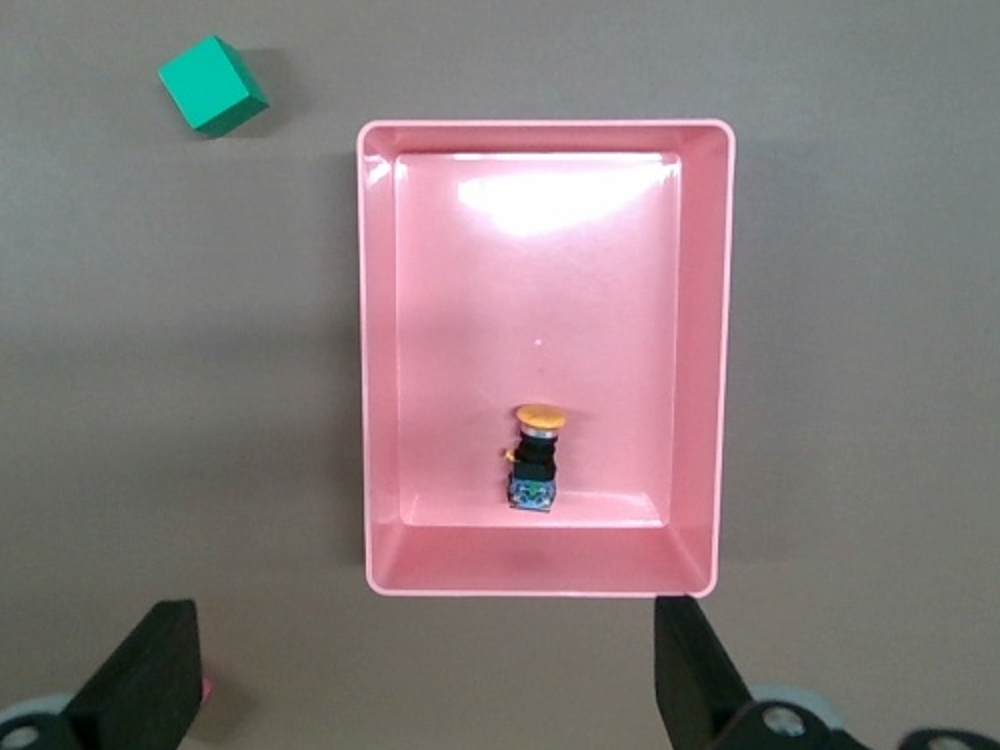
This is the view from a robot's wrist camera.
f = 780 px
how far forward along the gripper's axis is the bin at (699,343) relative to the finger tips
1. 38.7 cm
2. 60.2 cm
1.

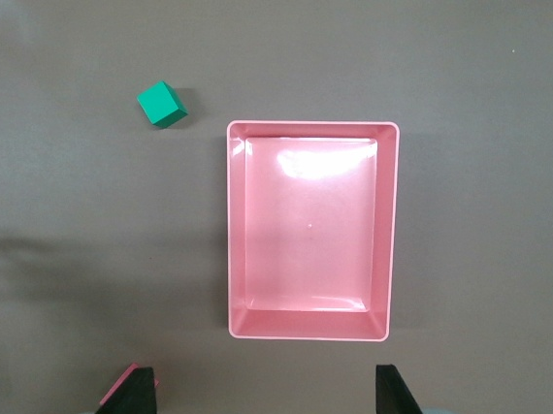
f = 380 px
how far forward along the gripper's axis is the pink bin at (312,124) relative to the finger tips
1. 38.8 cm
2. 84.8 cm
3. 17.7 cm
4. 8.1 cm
1.

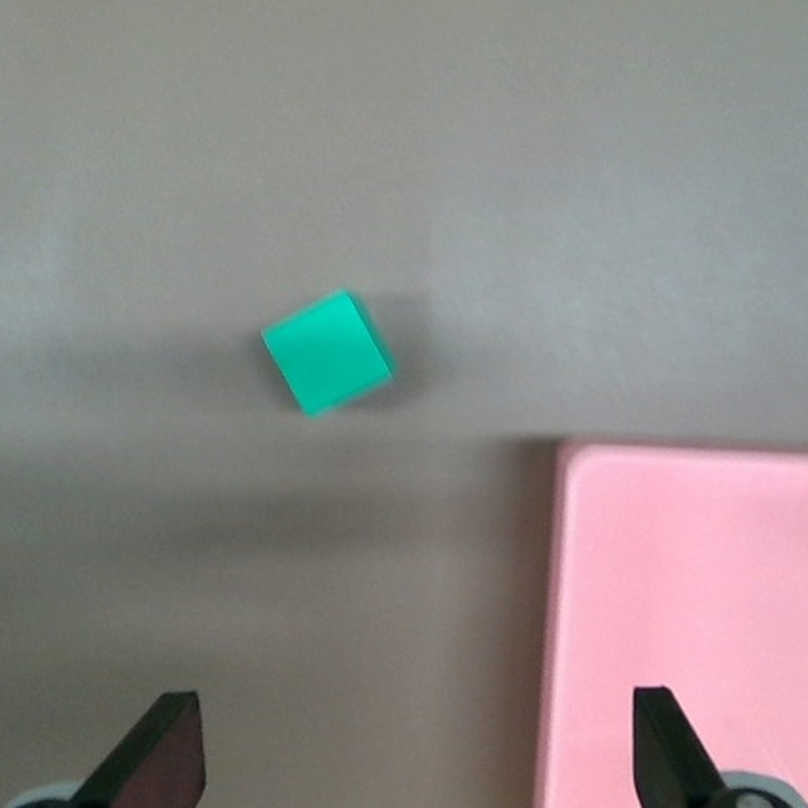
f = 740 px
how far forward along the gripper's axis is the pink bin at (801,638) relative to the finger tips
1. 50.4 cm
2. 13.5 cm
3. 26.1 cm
3.

